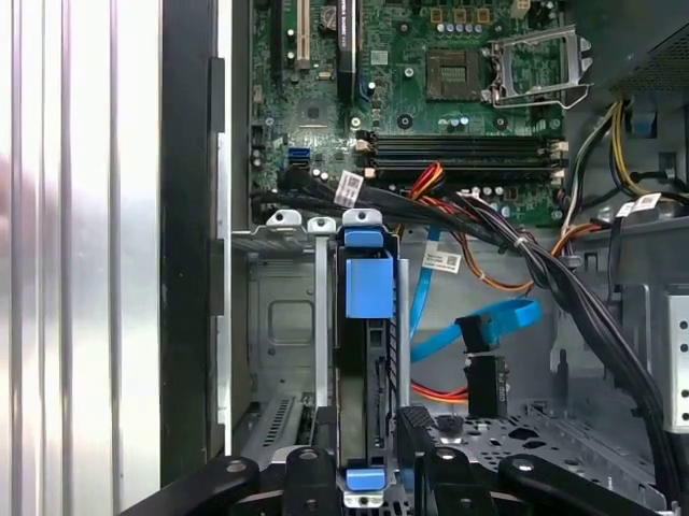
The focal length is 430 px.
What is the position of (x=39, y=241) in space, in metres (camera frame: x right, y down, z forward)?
(-0.246, -0.017, 0.344)

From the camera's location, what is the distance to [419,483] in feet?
0.373

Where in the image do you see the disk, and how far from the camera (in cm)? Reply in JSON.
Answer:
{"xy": [366, 355], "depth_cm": 19.3}

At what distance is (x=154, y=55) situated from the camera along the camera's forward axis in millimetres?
349

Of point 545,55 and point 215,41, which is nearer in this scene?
point 215,41

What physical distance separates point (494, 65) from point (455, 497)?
1.083ft

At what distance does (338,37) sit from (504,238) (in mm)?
163

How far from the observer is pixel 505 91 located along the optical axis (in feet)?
1.081

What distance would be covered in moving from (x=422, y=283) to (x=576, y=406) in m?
0.160

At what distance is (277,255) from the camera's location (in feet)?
1.086

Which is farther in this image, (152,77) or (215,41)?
(152,77)

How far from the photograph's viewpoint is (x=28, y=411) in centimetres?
34.1

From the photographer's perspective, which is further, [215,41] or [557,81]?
[557,81]

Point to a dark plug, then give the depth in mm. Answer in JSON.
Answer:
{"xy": [487, 388], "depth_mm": 169}

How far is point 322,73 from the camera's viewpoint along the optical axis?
1.079 feet

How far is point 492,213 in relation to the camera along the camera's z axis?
0.276m

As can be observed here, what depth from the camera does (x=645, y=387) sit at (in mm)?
215

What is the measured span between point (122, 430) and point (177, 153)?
27.3cm

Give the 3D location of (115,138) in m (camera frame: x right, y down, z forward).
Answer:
(-0.185, -0.102, 0.346)
